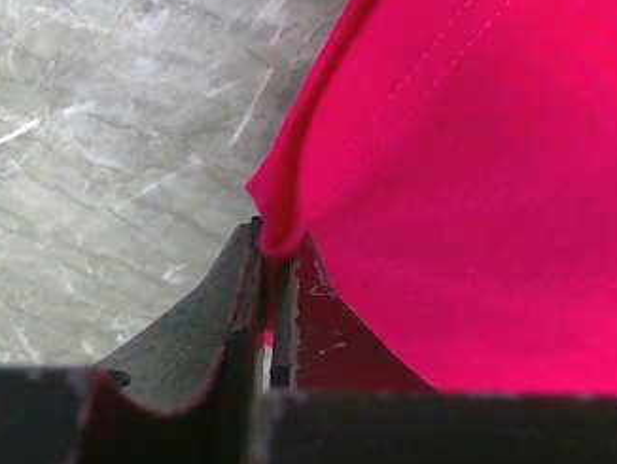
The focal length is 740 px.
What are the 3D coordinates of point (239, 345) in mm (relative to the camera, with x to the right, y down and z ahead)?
(-8, 13, 89)

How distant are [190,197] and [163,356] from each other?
0.087 m

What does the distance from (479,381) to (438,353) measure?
0.015m

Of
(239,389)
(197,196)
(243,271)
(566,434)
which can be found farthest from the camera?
(197,196)

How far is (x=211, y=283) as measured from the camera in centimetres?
11.3

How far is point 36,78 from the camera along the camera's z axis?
0.152 m

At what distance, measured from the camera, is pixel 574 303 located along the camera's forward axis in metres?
0.182

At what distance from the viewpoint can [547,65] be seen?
0.147m

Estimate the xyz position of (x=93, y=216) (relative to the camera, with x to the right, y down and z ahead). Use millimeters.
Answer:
(-50, -4, 172)

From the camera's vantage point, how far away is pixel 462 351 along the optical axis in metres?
0.189

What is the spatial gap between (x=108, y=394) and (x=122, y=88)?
12.1 centimetres

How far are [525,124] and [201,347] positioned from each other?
0.313 ft

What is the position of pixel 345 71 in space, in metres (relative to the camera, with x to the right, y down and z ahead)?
(0.007, -0.033, 0.148)

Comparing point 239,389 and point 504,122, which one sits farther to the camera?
point 504,122

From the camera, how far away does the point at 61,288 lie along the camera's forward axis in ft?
0.607

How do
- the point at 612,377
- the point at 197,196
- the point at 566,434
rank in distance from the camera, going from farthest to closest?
1. the point at 612,377
2. the point at 197,196
3. the point at 566,434

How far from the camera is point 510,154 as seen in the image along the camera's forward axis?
0.159 meters

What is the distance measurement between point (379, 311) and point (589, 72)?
0.073 metres

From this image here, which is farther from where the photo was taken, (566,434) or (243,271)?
(243,271)

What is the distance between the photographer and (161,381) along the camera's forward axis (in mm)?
77

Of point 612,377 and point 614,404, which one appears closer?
point 614,404

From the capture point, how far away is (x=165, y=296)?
0.185 m

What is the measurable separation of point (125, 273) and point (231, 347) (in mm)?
99
